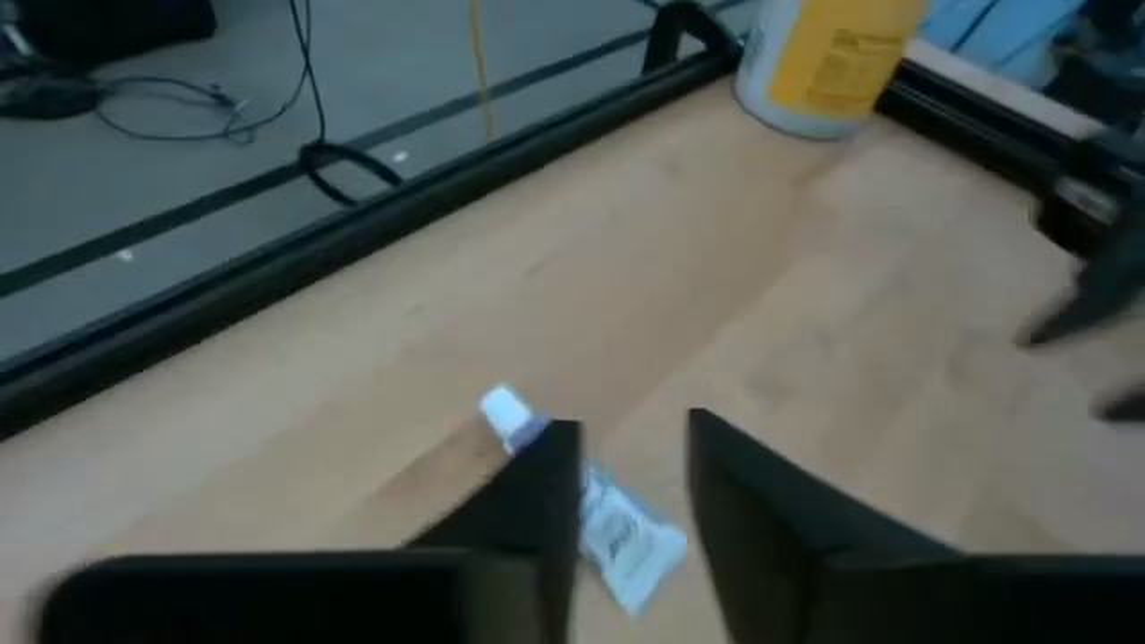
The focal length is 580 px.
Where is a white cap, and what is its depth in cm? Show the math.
Pixel: (507, 412)
Endpoints: (490, 392), (519, 428)
Apparent size = √((519 − 490)² + (428 − 392)²) = 46 px
Physical size ≈ 2.1 cm
Distance from the camera = focal length × physical size / apparent size = 580 × 2.1 / 46 = 26.5 cm
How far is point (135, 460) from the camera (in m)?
0.235
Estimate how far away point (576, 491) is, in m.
0.083
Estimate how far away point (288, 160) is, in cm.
171.6
